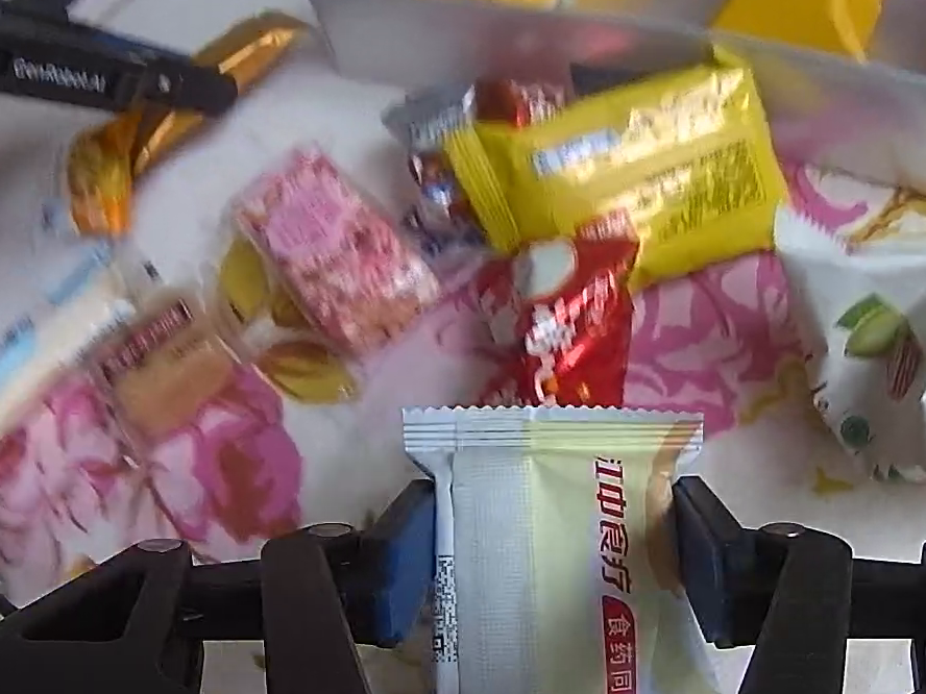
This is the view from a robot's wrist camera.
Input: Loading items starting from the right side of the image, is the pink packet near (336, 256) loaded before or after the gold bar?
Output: before
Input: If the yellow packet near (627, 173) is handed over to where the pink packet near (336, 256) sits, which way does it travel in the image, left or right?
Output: left
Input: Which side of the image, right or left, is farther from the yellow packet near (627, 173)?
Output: left
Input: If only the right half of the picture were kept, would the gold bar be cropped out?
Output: yes
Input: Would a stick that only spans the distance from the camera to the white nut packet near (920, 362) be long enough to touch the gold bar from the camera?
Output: no
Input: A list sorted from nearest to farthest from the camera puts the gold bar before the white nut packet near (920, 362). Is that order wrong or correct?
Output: wrong
